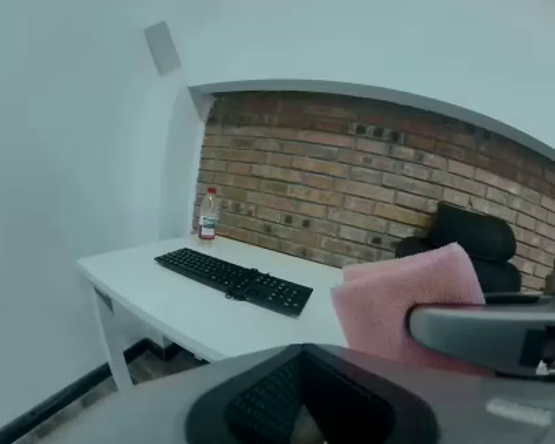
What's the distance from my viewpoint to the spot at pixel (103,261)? 51.2 cm
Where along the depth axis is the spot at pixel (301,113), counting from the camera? 83.3 cm
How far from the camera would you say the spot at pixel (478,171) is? 59.4 cm
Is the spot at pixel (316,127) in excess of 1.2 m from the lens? no
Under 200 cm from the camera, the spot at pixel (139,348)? yes
